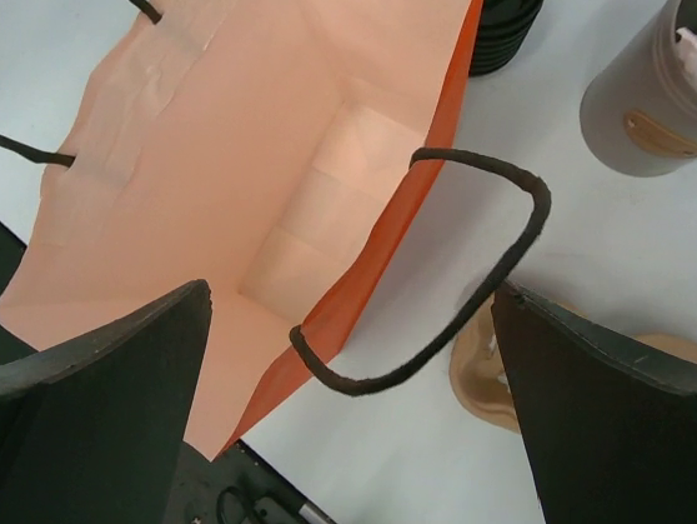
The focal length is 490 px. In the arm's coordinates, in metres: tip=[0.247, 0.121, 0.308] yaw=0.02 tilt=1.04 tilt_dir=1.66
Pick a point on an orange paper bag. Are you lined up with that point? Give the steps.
Orange paper bag: at (250, 126)
Going straight down, the gripper lands at: (391, 299)
Error right in the picture ≈ -0.086 m
Error up in the picture ≈ 0.112 m
Picture right, in the arm's axes = (cos(yaw), sin(yaw)) = (cos(0.02), sin(0.02)) = (1.000, 0.020)
Picture up, in the arm's axes = (-sin(yaw), cos(yaw)) = (-0.020, 1.000)
Move = error right × picture right + error up × picture up = -0.086 × (1.000, 0.020) + 0.112 × (-0.020, 1.000) = (-0.088, 0.110) m
Target = tip + move = (0.247, 0.121) + (-0.088, 0.110) = (0.159, 0.231) m
Length of the move = √((-0.088)² + 0.110²) = 0.141 m
Lined up (within 0.02 m)? 0.141 ≥ 0.02, so no
